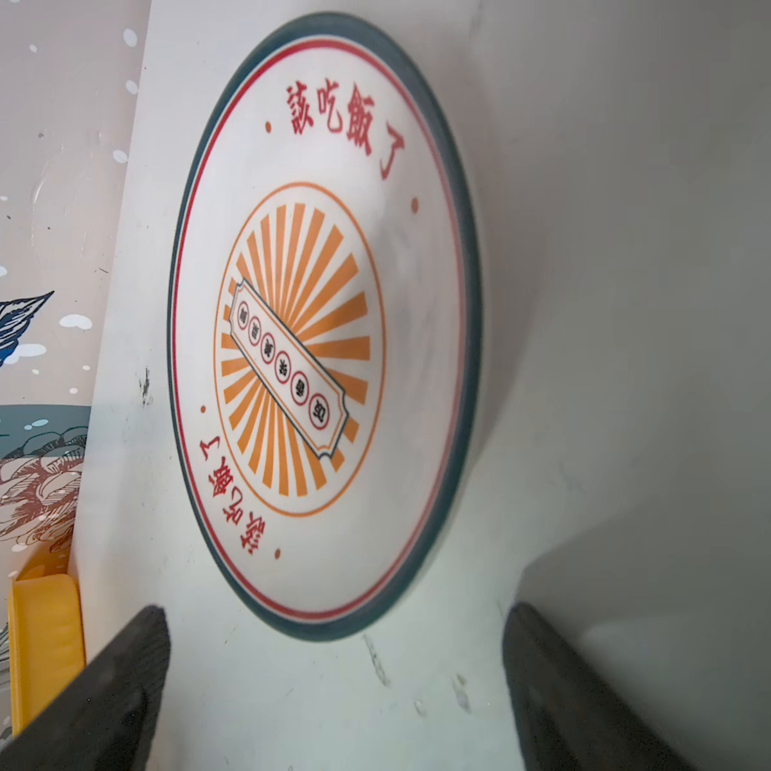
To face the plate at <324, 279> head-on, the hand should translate 0.2 centimetres left and 5.1 centimetres up.
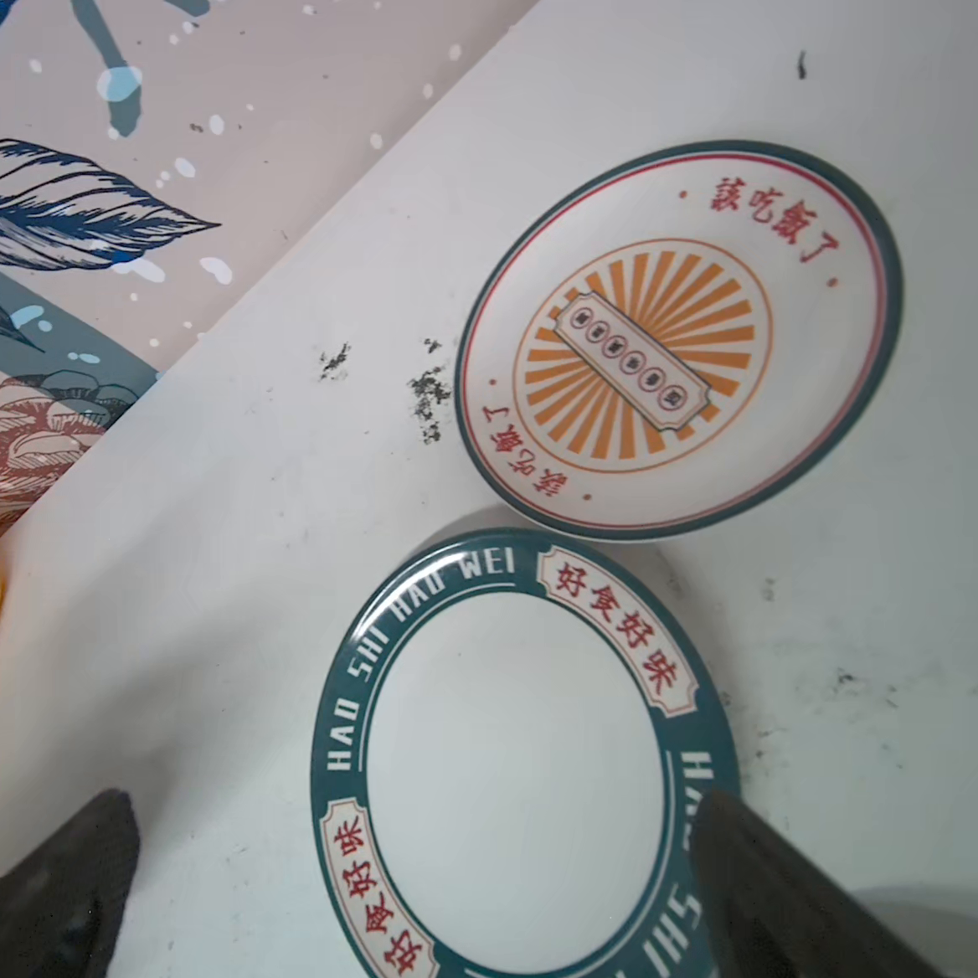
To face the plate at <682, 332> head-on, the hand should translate 12.0 centimetres right and 3.5 centimetres up.
